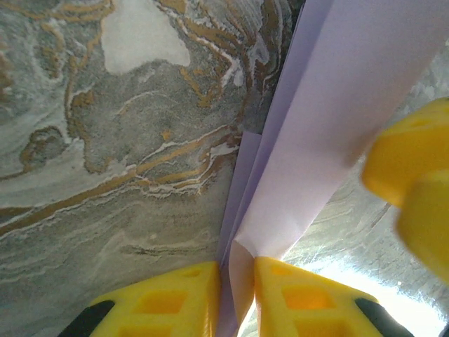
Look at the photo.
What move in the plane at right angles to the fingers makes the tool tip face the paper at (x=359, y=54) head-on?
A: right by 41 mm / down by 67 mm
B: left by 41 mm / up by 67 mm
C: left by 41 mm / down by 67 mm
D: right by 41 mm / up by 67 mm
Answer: D: right by 41 mm / up by 67 mm
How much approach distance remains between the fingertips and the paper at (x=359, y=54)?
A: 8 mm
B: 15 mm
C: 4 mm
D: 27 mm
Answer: D: 27 mm
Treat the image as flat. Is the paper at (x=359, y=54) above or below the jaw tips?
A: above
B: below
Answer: A: above
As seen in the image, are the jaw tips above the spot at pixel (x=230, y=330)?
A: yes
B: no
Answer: A: yes
